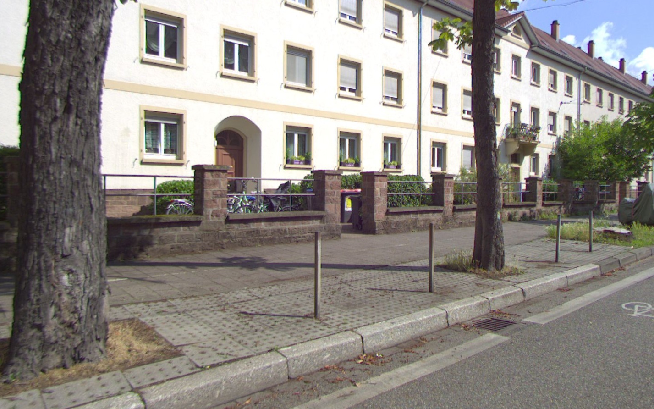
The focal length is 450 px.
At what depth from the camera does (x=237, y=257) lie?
8.15 metres

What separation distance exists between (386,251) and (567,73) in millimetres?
30813

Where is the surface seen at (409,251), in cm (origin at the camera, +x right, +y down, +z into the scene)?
(165, 91, 914)

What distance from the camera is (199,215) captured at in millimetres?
8601

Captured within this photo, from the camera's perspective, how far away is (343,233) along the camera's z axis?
11.6 meters

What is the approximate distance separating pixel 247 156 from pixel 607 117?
29.2 m

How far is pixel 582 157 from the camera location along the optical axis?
101 ft

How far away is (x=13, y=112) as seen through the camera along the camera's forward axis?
38.3 ft

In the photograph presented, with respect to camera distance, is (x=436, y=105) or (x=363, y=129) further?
(x=436, y=105)

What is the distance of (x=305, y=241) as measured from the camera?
10172 mm

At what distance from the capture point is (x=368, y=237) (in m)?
11.0

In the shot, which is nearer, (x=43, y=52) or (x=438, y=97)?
(x=43, y=52)

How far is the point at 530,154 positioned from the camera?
97.5ft

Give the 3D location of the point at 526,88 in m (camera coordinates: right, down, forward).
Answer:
(12.98, -7.27, 29.21)

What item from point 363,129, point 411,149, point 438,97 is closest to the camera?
point 363,129

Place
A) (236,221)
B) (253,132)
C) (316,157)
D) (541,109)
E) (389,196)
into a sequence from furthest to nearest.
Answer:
(541,109) > (316,157) > (253,132) > (389,196) > (236,221)

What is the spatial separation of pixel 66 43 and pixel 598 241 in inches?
450

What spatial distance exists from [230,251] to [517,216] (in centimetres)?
1158

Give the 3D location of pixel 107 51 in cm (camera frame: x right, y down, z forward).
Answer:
(-174, -116, 356)

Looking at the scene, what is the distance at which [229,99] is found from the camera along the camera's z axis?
15585mm

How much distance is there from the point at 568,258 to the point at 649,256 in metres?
2.57

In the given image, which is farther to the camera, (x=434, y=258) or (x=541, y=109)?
(x=541, y=109)

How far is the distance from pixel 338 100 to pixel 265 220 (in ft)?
34.1
